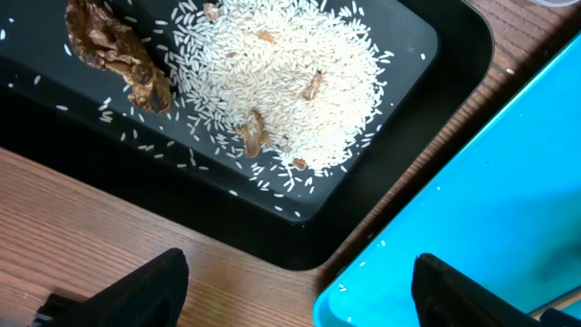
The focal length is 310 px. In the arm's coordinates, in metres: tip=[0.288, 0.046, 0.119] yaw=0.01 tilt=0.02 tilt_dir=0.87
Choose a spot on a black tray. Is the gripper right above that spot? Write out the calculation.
Black tray: at (63, 139)
Going straight down, the gripper lands at: (297, 128)
Offset right in the image ≈ -0.145 m
Offset up in the image ≈ -0.004 m
Image right, in the arm's axes = (cos(yaw), sin(yaw)) = (cos(0.01), sin(0.01)) = (1.000, 0.010)
Image up, in the arm's axes = (-sin(yaw), cos(yaw)) = (-0.010, 1.000)
Move = offset right · image right + offset up · image up = -0.145 · (1.000, 0.010) + (-0.004) · (-0.010, 1.000) = (-0.145, -0.005) m
Target = tip + move = (0.288, 0.046) + (-0.145, -0.005) = (0.143, 0.041) m
Distance to move = √((-0.145)² + (-0.005)²) = 0.145 m
Lined up (within 0.02 m)? 0.145 ≥ 0.02, so no
